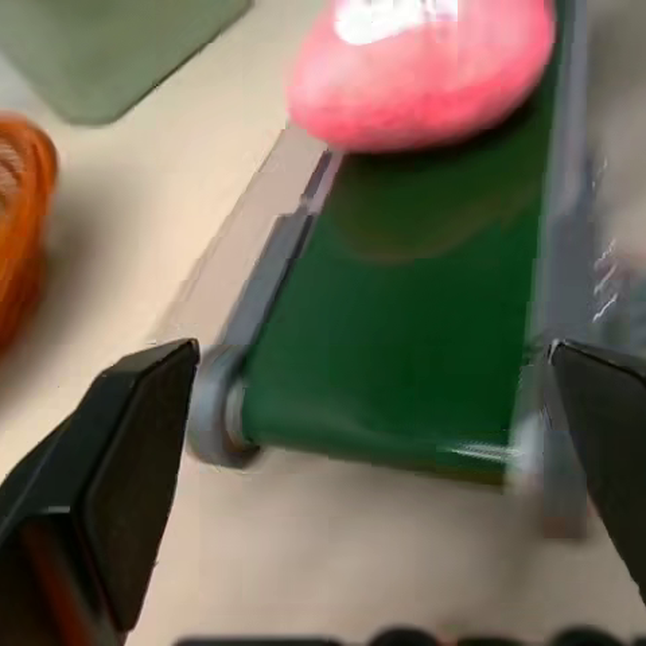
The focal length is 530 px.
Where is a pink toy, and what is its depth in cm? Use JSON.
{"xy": [392, 74], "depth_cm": 17.5}
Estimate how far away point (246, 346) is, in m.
0.16
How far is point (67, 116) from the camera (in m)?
0.46
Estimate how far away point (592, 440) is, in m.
0.09
